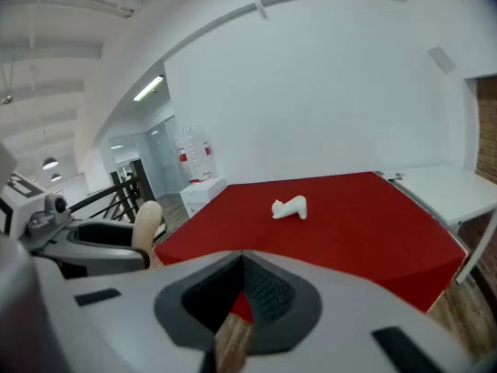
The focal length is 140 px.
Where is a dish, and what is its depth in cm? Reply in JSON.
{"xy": [291, 209], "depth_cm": 57.3}
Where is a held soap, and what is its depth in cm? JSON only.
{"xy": [147, 224], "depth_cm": 13.0}
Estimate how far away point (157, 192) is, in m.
4.347
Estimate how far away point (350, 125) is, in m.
0.721
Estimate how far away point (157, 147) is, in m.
3.796
